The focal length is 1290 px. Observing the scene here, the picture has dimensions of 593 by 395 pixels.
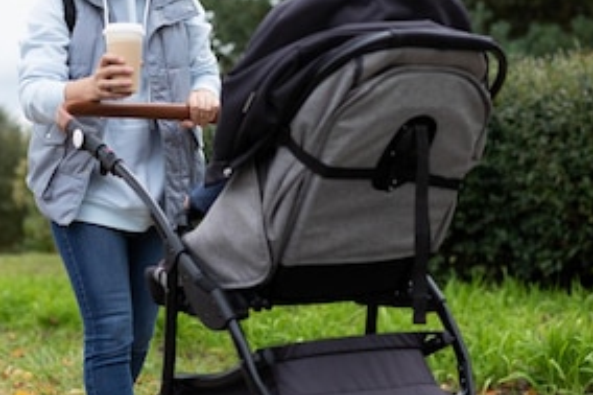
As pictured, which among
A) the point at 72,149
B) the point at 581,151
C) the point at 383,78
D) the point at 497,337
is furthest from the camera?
the point at 581,151

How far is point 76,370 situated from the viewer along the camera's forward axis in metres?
7.25

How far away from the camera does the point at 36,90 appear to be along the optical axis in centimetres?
396

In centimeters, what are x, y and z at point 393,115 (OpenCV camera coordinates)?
(24, -20, 320)

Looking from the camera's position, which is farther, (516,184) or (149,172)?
(516,184)

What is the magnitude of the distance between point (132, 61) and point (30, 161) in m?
0.70

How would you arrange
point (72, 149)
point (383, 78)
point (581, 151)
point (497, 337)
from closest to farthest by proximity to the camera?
point (383, 78)
point (72, 149)
point (497, 337)
point (581, 151)

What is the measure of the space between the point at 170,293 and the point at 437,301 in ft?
2.42

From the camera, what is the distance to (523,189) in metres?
9.55

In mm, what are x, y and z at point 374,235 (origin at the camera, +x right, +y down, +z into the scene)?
(205, 99, 3383)

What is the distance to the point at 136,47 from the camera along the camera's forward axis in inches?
142

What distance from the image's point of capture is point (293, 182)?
3.23 metres

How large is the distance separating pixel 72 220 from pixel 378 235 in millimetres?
1135

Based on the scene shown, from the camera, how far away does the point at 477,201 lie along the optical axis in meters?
9.86

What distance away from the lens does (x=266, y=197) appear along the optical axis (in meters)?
3.30

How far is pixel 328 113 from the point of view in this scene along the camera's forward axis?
3.15 m

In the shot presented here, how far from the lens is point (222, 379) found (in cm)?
343

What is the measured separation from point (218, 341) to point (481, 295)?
6.67ft

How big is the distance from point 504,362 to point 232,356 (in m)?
1.78

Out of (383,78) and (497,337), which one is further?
(497,337)

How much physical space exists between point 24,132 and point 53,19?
52.5 m

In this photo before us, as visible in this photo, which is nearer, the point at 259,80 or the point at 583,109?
the point at 259,80

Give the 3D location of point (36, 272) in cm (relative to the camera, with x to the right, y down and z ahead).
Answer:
(-290, 84, 1441)
